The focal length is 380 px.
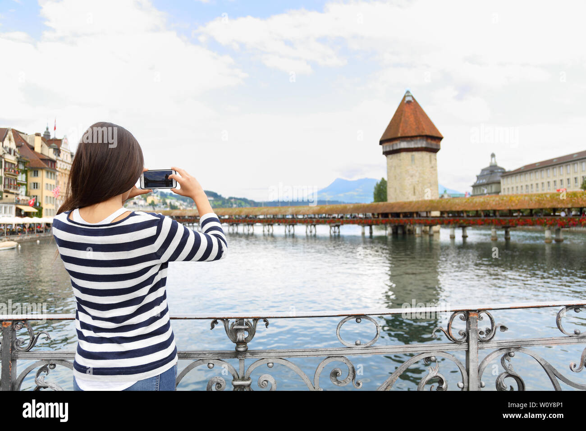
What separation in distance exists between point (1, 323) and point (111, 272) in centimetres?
160

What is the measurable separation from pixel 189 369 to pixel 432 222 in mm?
42182

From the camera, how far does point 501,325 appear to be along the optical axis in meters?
2.54

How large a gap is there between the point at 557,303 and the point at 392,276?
1571cm

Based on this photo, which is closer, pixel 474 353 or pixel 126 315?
pixel 126 315

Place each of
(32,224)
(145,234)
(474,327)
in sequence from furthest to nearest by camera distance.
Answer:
(32,224) > (474,327) > (145,234)

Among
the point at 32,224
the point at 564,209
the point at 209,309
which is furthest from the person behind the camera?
the point at 32,224

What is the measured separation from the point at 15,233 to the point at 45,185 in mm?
17534

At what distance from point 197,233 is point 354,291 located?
13.5m

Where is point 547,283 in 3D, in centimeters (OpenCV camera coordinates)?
(1040, 279, 1533)

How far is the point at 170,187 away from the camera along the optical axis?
1.60 m

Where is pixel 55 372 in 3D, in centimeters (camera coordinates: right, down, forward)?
(-477, 315, 754)

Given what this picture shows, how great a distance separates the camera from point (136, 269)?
54.6 inches

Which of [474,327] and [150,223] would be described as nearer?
[150,223]

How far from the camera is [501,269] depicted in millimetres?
19375

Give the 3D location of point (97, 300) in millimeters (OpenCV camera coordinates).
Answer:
(-730, 317, 1403)

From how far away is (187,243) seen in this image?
1402mm

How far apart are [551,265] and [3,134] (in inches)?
2210

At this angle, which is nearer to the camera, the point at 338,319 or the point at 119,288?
the point at 119,288

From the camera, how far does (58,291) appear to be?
1431 centimetres

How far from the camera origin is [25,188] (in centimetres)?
5119

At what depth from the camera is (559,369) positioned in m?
6.89

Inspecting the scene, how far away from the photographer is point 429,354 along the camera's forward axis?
247 centimetres
